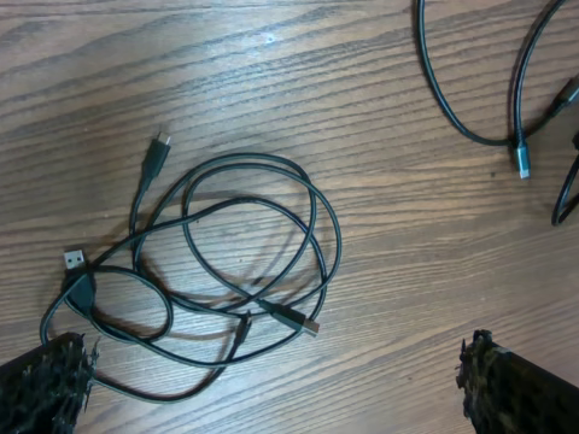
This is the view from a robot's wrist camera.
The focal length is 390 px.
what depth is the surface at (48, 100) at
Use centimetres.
approximately 23.7 cm
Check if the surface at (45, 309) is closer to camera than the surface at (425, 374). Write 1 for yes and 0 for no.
1
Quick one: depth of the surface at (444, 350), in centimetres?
approximately 39.1 cm
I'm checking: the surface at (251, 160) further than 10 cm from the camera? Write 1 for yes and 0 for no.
1
